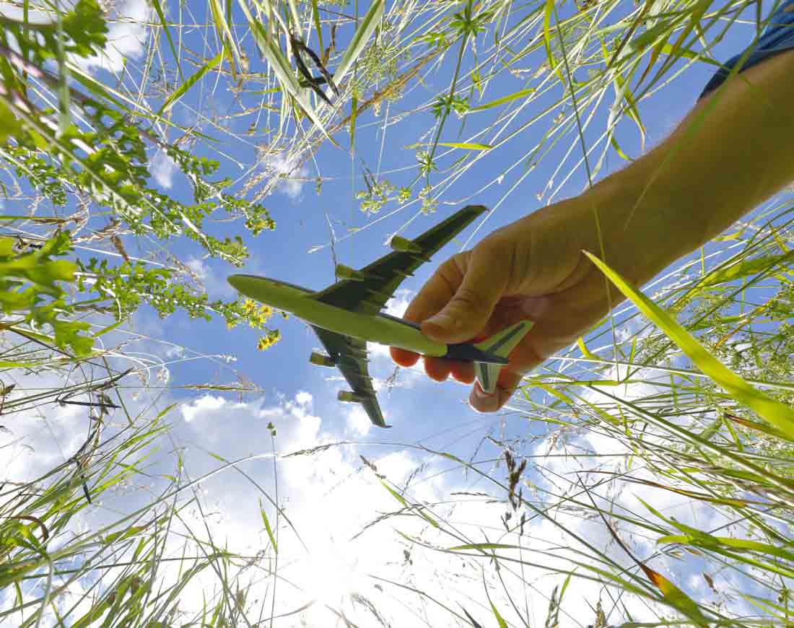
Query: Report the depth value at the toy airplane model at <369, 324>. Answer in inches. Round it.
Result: Approximately 9 in.
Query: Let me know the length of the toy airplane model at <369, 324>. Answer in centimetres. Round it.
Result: Approximately 16 cm.
